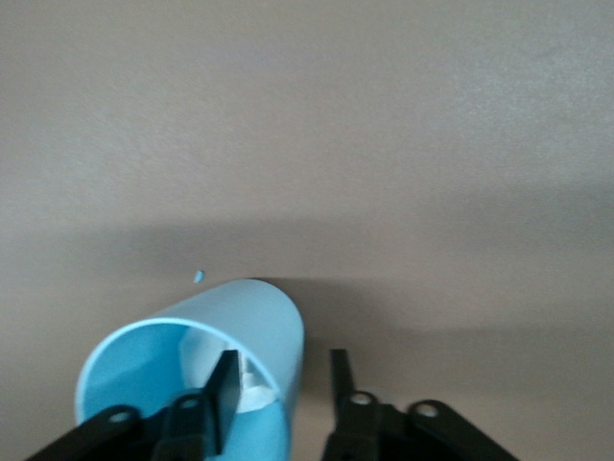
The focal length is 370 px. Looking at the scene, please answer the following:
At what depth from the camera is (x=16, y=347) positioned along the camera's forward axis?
0.229 metres

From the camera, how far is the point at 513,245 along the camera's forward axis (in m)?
0.175

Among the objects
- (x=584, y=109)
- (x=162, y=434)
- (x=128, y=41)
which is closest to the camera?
(x=162, y=434)

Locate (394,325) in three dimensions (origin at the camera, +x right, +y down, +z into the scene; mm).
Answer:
(44, 48, 190)

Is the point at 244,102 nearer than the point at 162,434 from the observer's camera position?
No

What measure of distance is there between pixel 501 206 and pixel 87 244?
0.219m

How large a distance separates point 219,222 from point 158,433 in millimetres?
108

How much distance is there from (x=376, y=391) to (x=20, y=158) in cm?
23.4

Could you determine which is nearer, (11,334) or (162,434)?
(162,434)

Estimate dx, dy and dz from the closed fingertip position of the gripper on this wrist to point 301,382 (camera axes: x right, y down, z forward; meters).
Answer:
(0.007, 0.022, 0.036)

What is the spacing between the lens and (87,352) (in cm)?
21.9

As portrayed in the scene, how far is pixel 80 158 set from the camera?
20.1cm

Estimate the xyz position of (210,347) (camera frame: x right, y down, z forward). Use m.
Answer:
(-0.051, 0.060, 0.192)

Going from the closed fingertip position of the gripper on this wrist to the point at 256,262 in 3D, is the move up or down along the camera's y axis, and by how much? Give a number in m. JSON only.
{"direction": "up", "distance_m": 0.044}

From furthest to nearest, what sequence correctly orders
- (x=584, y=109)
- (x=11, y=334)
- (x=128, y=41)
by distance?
(x=11, y=334), (x=128, y=41), (x=584, y=109)

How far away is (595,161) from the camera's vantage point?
16.4 cm

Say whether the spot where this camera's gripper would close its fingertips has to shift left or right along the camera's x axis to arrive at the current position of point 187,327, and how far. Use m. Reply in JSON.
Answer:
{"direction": "left", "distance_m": 0.052}

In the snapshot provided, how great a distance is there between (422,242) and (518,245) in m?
0.044

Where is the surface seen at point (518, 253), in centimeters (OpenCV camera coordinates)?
(9.9, 1.0, 17.5)

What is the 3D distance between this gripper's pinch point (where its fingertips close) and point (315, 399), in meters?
0.051

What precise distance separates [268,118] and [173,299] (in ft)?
0.361

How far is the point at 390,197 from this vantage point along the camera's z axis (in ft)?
0.588

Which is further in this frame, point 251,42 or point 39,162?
point 39,162

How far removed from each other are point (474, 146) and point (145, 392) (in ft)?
0.602

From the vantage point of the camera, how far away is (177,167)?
193 mm

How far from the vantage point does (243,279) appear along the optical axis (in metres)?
0.194

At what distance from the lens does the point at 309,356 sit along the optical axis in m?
0.197
